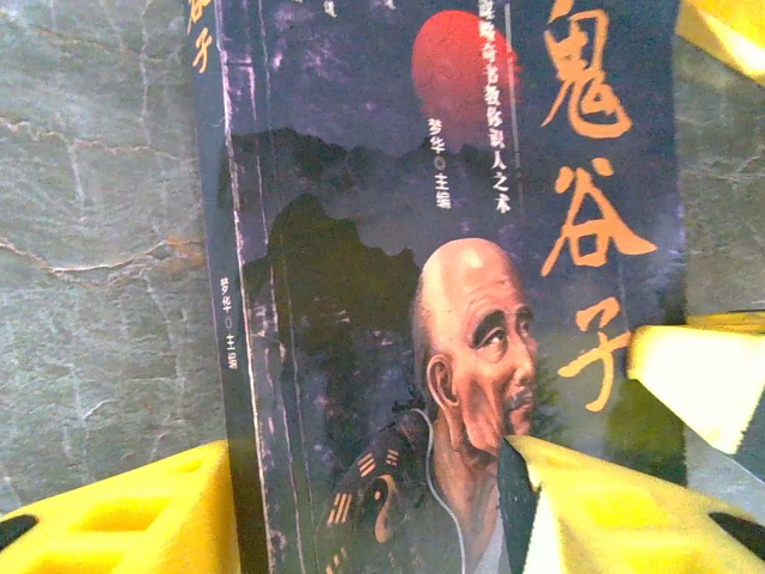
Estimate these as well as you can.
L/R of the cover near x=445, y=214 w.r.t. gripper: Right.
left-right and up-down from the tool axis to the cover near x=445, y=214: Right by 0.01 m; up by 0.04 m.
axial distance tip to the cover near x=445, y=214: 0.03 m.
